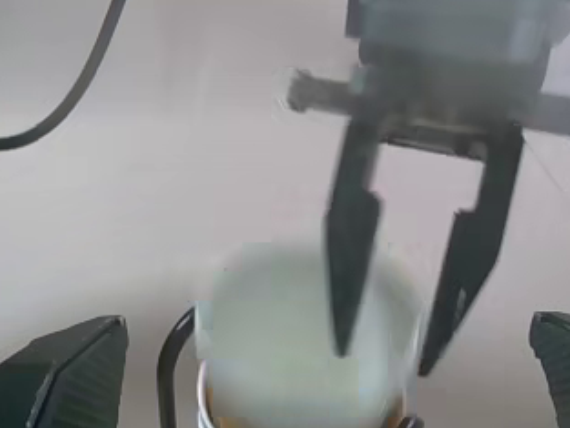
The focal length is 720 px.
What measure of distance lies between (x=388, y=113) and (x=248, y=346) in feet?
0.248

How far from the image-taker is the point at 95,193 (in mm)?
449

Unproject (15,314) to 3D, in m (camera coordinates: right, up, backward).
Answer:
(-0.144, -0.054, -0.377)

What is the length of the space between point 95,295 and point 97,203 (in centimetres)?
7.3

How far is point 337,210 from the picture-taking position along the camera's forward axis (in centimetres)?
20.9

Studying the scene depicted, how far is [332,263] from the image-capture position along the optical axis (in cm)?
20.9

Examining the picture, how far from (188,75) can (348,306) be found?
0.375 metres

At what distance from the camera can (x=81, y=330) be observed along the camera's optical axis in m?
0.093

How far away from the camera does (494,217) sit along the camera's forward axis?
220 millimetres

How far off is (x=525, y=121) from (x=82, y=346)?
0.466 ft

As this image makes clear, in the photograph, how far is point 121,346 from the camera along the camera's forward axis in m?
0.099

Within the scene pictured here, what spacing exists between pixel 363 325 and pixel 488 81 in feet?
0.248

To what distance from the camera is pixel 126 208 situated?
0.444 metres

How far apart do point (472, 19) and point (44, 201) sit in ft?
1.111

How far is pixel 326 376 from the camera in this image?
0.201 m

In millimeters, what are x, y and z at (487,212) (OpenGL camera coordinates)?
(61, 0, -220)

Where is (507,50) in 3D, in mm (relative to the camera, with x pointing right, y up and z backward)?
(50, 37, -167)

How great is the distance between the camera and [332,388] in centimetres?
19.9
